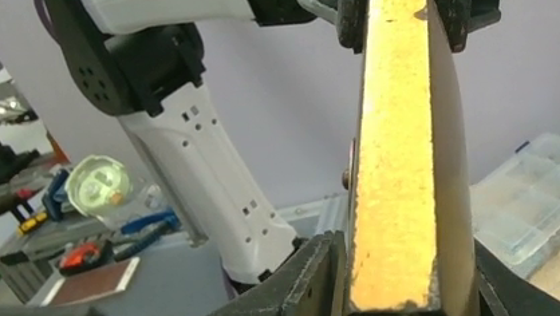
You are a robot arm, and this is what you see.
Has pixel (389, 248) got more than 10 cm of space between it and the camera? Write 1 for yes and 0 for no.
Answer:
0
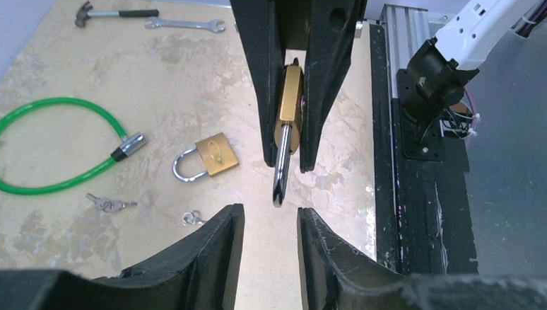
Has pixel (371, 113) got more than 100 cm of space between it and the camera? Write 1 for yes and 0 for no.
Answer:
0
